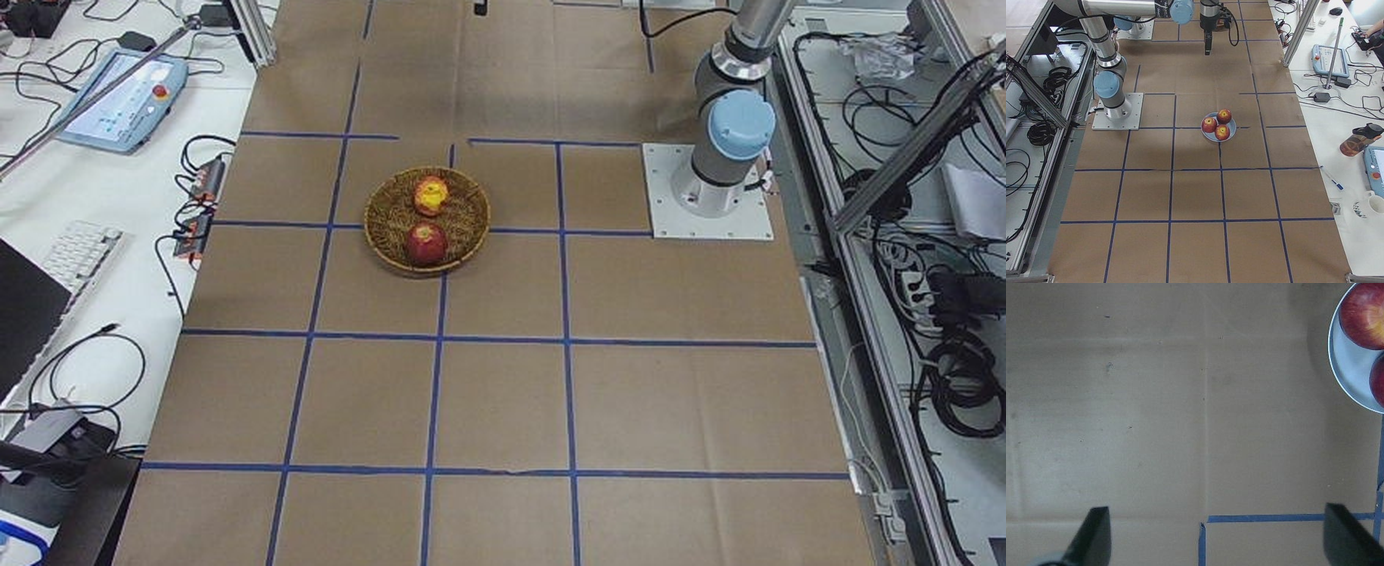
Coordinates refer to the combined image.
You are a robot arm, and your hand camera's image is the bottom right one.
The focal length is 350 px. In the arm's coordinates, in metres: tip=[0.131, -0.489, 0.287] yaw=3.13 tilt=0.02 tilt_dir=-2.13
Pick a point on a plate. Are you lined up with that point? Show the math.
Plate: pixel (1346, 372)
Going straight down, the gripper lands at: (1198, 413)
Error right in the picture ≈ 0.184 m
Error up in the picture ≈ 0.049 m
Picture right, in the arm's axes = (cos(yaw), sin(yaw)) = (cos(3.13), sin(3.13)) = (-1.000, 0.012)
Picture up, in the arm's axes = (-sin(yaw), cos(yaw)) = (-0.012, -1.000)
Move = error right × picture right + error up × picture up = 0.184 × (-1.000, 0.012) + 0.049 × (-0.012, -1.000) = (-0.185, -0.047) m
Target = tip + move = (0.131, -0.489) + (-0.185, -0.047) = (-0.054, -0.536) m
Length of the move = √((-0.185)² + (-0.047)²) = 0.191 m
Lined up (within 0.02 m)? 0.191 ≥ 0.02, so no
